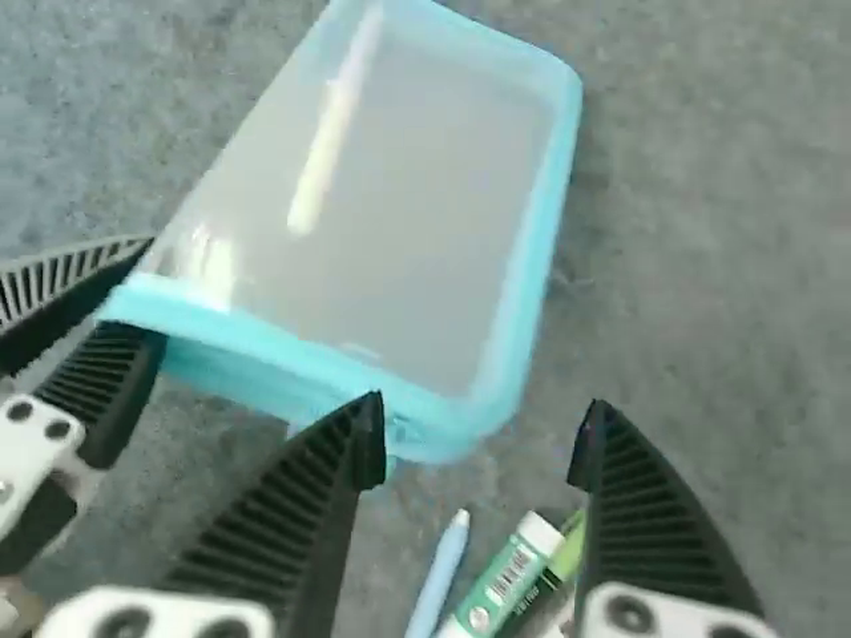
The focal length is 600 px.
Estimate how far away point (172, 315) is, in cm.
18.6
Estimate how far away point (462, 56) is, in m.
0.285
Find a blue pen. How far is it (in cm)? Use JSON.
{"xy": [454, 541], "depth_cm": 27.5}
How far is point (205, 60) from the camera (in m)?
0.289
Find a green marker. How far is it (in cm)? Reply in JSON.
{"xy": [515, 568], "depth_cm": 26.7}
